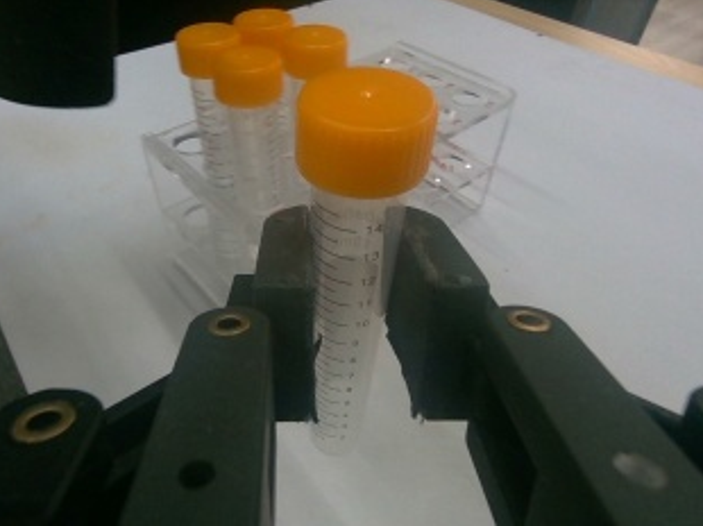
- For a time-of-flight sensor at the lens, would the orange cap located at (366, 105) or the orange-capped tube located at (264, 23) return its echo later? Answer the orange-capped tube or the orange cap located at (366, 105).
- The orange-capped tube
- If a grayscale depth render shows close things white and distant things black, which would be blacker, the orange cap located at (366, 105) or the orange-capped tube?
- The orange-capped tube
